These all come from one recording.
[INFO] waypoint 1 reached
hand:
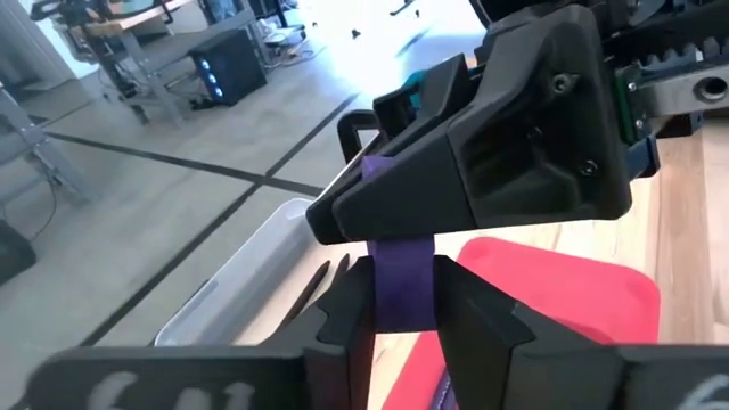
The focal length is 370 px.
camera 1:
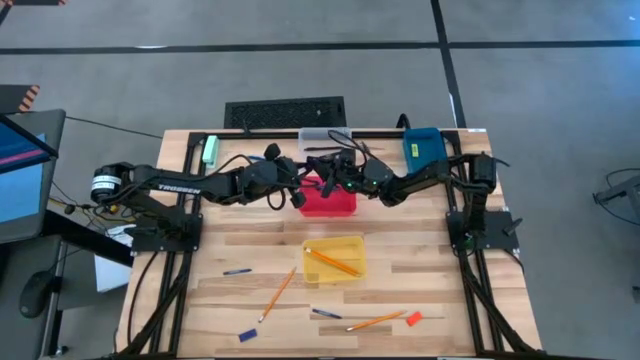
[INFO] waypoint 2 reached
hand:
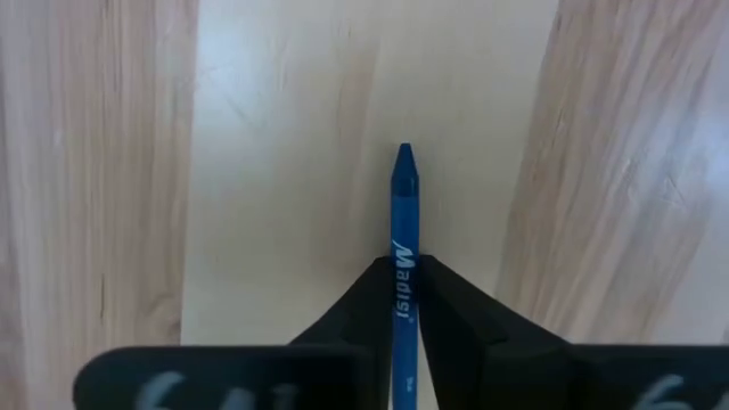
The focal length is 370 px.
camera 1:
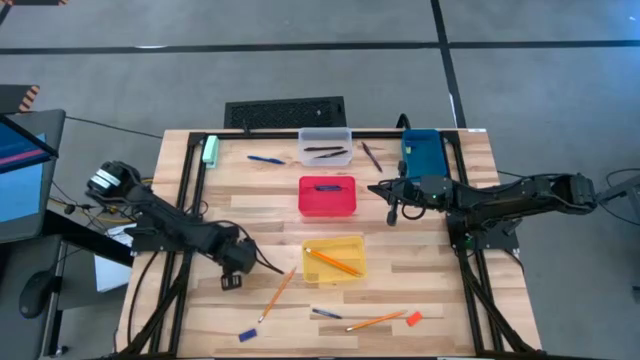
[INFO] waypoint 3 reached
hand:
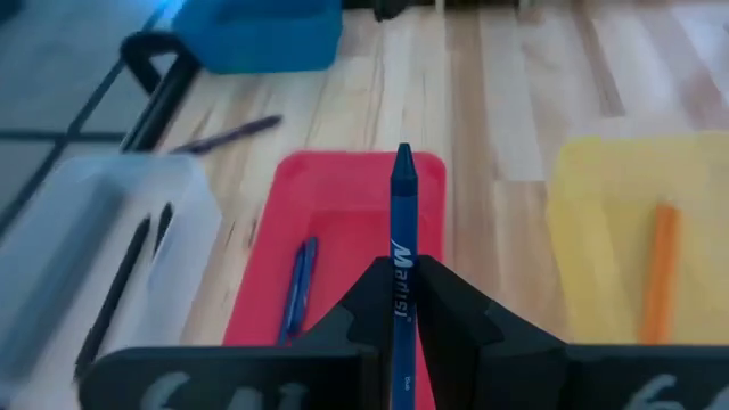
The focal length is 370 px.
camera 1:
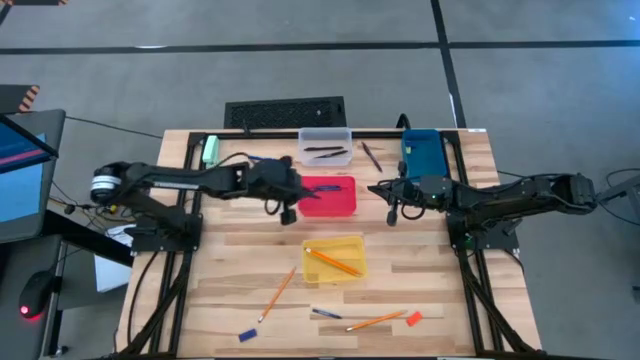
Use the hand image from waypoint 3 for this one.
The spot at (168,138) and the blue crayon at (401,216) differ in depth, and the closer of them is the blue crayon at (401,216).
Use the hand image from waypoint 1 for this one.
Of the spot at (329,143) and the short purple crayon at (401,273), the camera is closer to the short purple crayon at (401,273).
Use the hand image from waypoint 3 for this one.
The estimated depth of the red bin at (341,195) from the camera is thirty-two centimetres.
